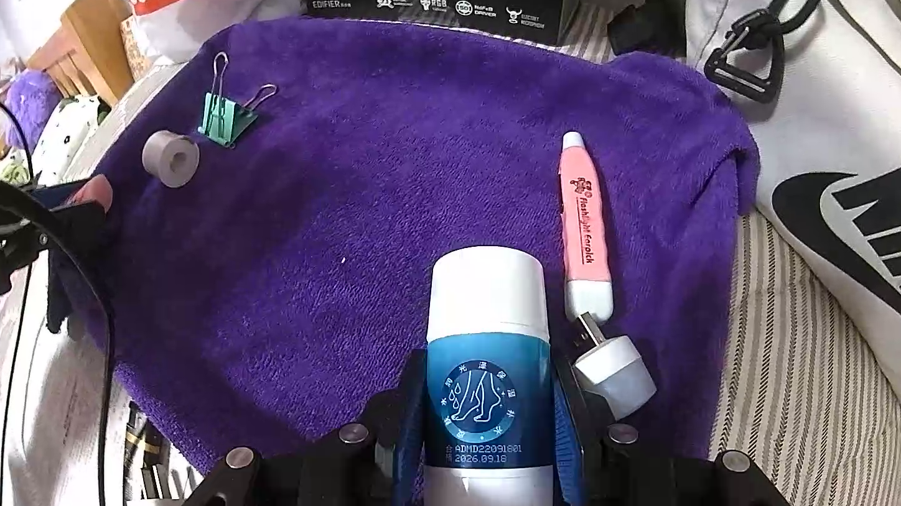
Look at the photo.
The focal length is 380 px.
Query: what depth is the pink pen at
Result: 13.3 centimetres.
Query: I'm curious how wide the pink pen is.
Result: 1.6 centimetres.
